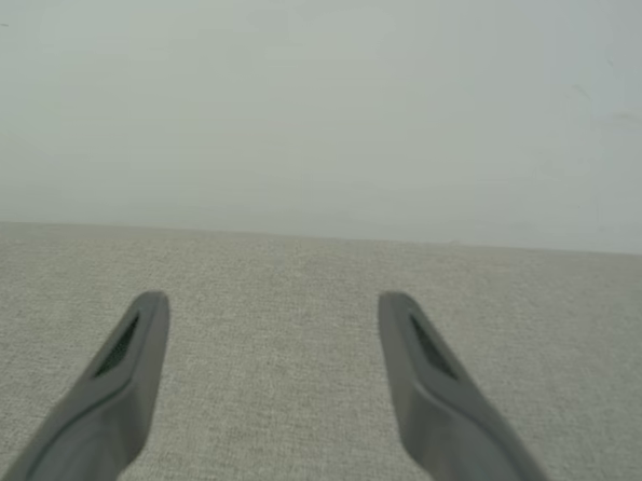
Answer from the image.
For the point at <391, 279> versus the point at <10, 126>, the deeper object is the point at <10, 126>.
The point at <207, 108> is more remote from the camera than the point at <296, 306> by 215 mm.
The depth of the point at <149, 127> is 585 mm.
